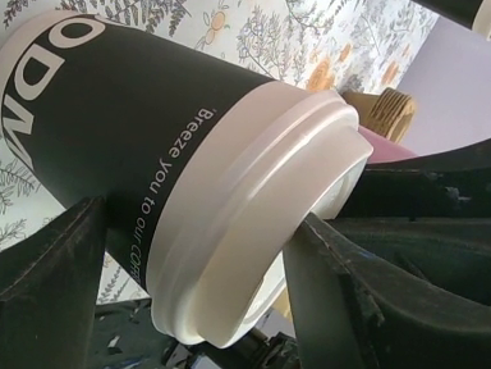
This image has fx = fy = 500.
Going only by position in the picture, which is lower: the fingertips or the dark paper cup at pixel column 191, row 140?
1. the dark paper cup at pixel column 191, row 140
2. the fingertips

2

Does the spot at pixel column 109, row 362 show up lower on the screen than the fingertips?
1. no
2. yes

2

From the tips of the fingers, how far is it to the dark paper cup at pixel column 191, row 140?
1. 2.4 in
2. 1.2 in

2

